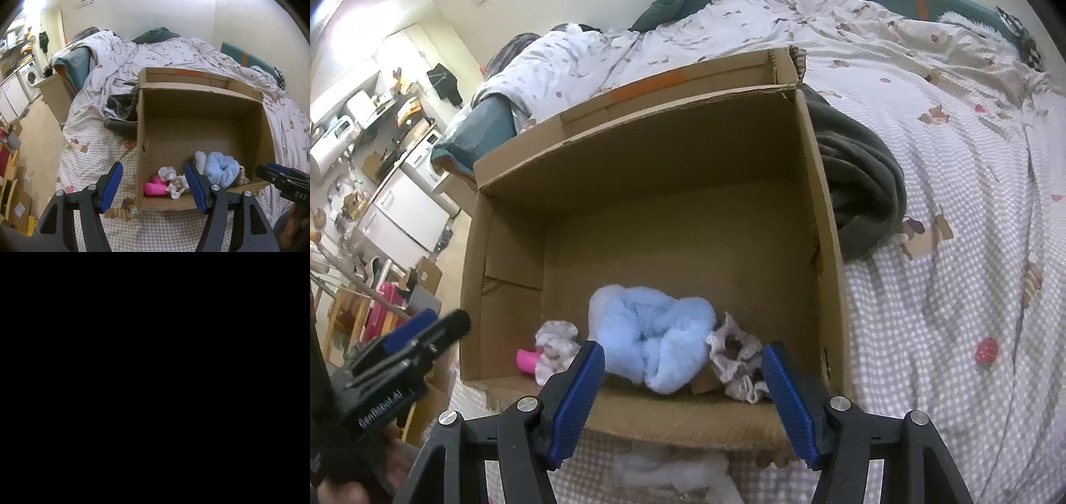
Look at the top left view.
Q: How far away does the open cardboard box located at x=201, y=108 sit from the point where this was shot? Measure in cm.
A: 23.8 centimetres
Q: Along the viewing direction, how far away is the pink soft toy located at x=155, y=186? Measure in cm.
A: 19.2 centimetres
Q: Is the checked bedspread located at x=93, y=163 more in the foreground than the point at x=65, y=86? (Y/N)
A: Y
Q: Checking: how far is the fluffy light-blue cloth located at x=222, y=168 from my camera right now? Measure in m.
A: 0.206 metres
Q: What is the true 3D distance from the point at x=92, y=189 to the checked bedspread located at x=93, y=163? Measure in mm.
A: 212 millimetres
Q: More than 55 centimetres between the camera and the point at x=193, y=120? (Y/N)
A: N
